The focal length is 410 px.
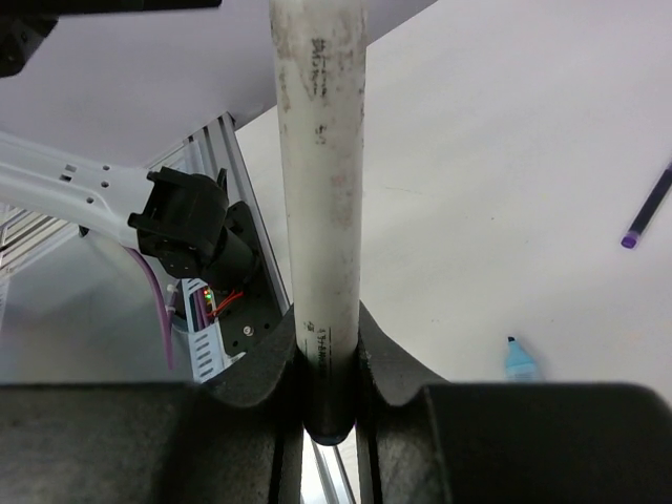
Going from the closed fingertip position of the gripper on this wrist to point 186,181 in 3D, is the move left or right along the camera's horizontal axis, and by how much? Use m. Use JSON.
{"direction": "left", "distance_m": 0.134}

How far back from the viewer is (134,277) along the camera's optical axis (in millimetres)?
564

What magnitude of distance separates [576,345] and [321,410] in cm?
28.8

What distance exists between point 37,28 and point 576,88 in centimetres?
45.6

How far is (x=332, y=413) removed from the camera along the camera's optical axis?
0.098 metres

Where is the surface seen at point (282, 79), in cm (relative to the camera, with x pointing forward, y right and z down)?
(6.2, -0.8, -2.6)

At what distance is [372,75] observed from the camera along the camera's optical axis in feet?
1.845

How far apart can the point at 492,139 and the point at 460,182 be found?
0.061 metres

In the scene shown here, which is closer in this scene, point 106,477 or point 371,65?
point 106,477

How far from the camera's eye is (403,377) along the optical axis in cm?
8.1

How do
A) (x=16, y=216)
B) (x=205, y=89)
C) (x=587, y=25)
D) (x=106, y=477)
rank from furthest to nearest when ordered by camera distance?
(x=16, y=216)
(x=205, y=89)
(x=587, y=25)
(x=106, y=477)

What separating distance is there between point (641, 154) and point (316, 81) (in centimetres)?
41.1

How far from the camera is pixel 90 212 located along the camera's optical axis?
1.142 feet

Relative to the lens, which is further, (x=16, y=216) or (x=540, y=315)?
(x=16, y=216)

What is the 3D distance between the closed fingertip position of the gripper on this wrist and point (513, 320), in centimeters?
24.6

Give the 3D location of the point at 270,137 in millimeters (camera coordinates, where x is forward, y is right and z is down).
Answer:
(589, -92, -166)

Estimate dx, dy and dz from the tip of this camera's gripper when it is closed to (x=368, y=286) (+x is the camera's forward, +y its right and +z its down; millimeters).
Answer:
(262, 36, 12)

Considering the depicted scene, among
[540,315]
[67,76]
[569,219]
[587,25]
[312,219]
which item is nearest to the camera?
[312,219]

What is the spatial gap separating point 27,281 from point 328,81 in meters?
0.796

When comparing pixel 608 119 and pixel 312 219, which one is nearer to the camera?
pixel 312 219

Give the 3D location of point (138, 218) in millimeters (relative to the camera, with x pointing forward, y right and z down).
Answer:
(347, -167, -29)

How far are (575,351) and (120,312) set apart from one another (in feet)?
1.716

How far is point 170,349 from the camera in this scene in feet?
1.528

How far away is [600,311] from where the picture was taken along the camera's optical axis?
1.037 feet

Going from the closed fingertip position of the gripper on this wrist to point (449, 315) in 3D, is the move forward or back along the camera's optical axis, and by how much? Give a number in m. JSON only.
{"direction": "forward", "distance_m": 0.214}

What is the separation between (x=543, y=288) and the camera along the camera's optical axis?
341 millimetres

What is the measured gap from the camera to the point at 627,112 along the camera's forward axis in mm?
384
